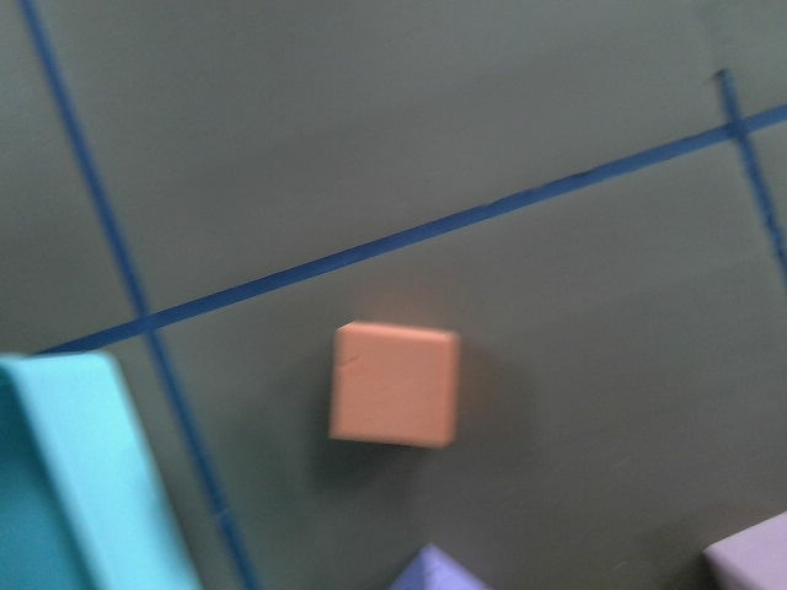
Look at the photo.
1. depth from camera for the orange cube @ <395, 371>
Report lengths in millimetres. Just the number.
310
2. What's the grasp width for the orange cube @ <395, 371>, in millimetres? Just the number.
67
